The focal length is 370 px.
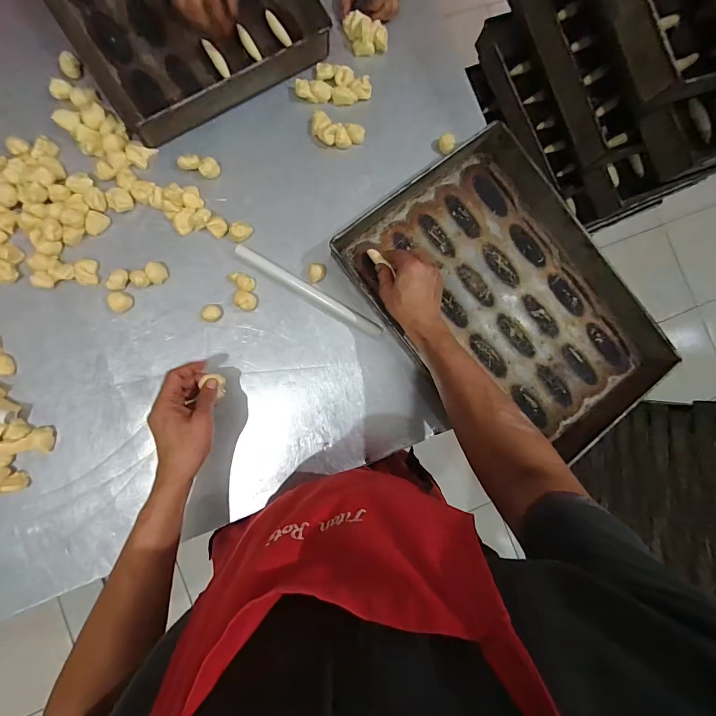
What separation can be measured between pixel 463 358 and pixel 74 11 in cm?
82.8

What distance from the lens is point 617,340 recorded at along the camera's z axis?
2.163 feet

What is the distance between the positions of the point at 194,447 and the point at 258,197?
1.429 ft

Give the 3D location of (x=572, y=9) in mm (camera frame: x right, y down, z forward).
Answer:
(375, -610, 644)

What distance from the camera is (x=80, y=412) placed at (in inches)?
21.91

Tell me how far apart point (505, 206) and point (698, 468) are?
83.0cm

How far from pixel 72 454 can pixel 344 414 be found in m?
0.412

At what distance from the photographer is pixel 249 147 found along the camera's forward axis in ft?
2.104

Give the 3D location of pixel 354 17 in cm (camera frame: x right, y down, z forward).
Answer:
(-0.7, -57.7, 61.7)

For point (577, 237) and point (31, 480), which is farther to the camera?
point (577, 237)

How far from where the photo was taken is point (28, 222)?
0.549m

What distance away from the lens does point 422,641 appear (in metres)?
0.204

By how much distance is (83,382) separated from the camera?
0.559 metres

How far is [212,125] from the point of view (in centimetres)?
61.7

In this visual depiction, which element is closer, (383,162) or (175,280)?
(175,280)

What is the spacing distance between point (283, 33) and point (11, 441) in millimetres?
767

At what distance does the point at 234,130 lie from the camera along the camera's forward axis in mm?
631

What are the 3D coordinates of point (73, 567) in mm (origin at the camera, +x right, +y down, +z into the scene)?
(-418, 307, 543)

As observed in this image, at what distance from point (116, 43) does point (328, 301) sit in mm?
551

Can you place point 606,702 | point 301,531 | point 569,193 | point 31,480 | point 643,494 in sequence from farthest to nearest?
point 643,494
point 569,193
point 31,480
point 301,531
point 606,702

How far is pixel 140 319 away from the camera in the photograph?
57.3 centimetres

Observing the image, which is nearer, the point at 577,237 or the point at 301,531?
the point at 301,531

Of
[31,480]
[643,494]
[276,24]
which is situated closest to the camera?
[31,480]
